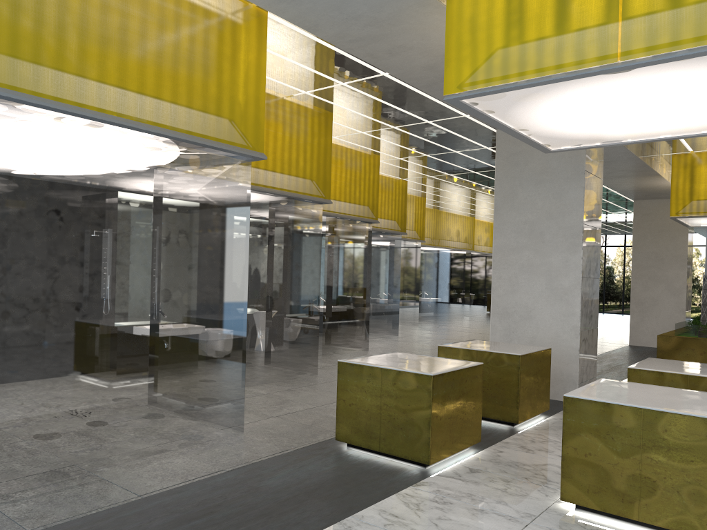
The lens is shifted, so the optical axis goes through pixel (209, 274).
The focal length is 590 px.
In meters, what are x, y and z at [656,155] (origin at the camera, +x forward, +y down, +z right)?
(16.09, -3.23, 12.21)

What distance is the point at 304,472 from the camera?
22.1ft

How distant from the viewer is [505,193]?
1201cm

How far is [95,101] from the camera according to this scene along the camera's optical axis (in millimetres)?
6318

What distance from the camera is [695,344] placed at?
16204mm

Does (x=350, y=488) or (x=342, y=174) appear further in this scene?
(x=342, y=174)

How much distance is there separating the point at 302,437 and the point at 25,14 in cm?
616

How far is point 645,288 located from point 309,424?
63.3 feet

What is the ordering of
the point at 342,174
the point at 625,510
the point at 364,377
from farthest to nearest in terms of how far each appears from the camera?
the point at 342,174
the point at 364,377
the point at 625,510

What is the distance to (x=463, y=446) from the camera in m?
7.47

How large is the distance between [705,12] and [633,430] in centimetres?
360

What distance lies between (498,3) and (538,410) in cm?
667

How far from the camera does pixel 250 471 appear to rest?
669cm

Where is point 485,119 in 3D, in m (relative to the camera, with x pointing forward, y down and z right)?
(6.85, -1.79, 3.21)

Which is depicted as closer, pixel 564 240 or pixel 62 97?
pixel 62 97

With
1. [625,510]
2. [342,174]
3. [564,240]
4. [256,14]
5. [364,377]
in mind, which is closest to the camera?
[625,510]

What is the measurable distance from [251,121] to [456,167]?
13521mm

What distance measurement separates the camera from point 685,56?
15.6 ft

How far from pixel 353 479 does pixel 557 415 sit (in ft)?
18.0

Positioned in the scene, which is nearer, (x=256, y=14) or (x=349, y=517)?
(x=349, y=517)

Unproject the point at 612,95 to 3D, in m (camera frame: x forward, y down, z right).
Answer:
(5.89, -1.78, 4.03)

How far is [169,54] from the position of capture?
23.1 feet

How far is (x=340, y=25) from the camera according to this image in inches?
287
